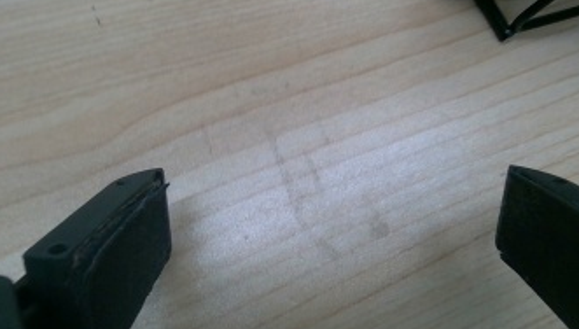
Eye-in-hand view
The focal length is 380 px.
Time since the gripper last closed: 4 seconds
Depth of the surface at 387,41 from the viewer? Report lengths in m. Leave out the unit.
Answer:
0.137
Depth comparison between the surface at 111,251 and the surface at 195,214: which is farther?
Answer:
surface at 195,214
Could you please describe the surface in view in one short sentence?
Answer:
It is a pale surface with a wood grain and some faint smudges.
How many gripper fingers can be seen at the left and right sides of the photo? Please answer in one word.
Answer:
Two
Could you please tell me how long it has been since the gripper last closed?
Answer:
4 seconds
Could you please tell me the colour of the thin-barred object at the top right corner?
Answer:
It is black.
